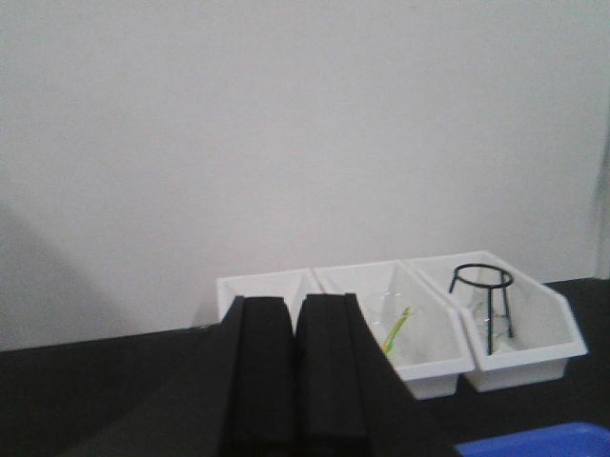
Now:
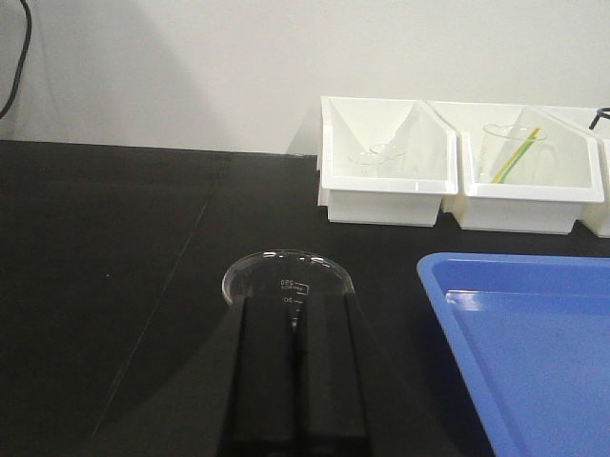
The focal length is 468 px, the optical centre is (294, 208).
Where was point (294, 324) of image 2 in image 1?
on the gripper
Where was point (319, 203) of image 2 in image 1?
hidden
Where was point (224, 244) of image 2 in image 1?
out of view
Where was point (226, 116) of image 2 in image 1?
[123, 303]
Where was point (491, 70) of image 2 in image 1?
[363, 229]
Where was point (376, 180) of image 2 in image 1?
hidden
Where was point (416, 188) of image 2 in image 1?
hidden
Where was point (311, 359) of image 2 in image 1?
on the gripper
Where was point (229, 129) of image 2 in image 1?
[127, 314]
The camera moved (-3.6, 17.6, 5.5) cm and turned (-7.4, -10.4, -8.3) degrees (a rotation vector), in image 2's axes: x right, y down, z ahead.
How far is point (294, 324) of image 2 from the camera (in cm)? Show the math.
Same point in image 1: it moves with the camera, so can't triangulate
Depth ≈ 10.0 cm
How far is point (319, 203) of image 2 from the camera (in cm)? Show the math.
Same point in image 1: hidden, so can't triangulate
Depth ≈ 61.4 cm
